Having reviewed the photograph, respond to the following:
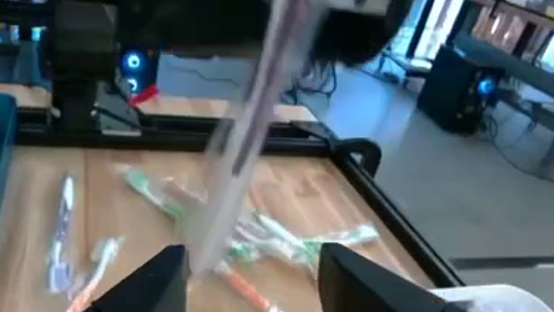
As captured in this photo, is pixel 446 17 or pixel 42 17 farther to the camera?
pixel 446 17

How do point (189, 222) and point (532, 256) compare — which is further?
point (532, 256)

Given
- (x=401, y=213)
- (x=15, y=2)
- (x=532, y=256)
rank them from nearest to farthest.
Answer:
(x=15, y=2) → (x=401, y=213) → (x=532, y=256)

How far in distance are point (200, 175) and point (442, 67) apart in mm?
3240

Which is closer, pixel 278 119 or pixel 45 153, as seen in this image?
pixel 45 153

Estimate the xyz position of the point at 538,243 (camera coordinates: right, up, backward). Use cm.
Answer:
(123.8, -42.2, -243.6)

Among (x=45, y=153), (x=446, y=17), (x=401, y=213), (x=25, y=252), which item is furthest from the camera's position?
(x=446, y=17)

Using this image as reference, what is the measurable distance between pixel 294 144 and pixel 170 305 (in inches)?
24.36

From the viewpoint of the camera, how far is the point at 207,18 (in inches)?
6.06

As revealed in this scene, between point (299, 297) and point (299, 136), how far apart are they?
327 millimetres

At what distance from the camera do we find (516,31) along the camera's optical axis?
11.775 feet

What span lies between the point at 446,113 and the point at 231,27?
352.6 centimetres

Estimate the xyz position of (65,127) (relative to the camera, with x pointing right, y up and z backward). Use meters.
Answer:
(-0.262, 0.035, -0.573)

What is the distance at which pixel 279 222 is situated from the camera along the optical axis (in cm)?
54.5

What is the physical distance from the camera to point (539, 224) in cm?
262.8

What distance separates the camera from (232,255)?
46.6 cm

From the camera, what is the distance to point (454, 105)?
11.160 feet

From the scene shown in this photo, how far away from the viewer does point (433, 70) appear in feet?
11.823

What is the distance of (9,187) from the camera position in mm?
475

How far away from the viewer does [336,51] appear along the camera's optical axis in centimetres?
23.2

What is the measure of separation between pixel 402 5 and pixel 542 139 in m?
3.599

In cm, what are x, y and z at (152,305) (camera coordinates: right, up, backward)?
(-1.9, -2.3, -7.2)

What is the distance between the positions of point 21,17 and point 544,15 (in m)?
3.554
